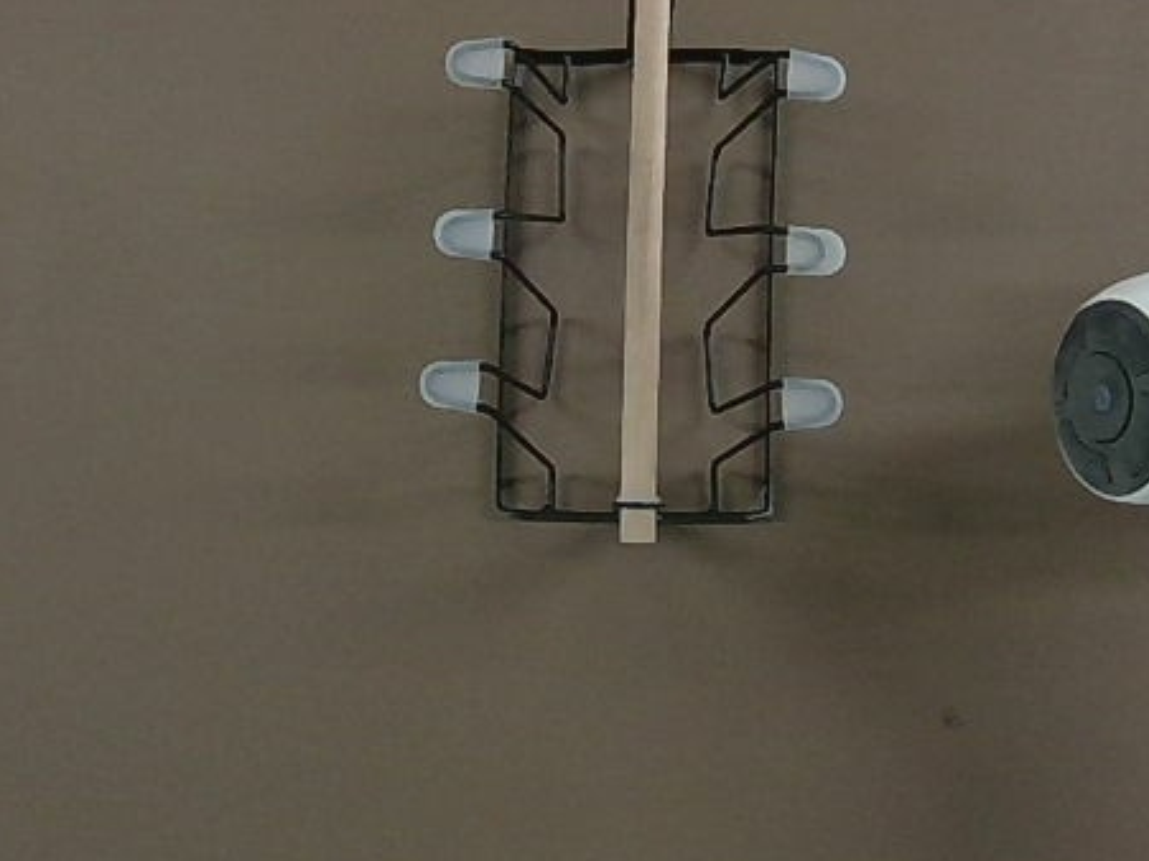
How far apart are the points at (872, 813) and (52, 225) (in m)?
0.49
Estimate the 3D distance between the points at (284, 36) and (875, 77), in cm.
29.7
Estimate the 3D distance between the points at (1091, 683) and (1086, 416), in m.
0.28
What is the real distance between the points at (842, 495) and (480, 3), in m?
0.30
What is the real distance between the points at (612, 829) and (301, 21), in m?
0.42
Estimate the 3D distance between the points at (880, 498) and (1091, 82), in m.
0.23
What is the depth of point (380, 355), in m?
0.85
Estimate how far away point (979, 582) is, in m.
0.84
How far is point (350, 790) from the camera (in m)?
0.83
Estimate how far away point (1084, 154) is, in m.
0.87
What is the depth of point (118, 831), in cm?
82.8
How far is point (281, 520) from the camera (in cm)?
84.5
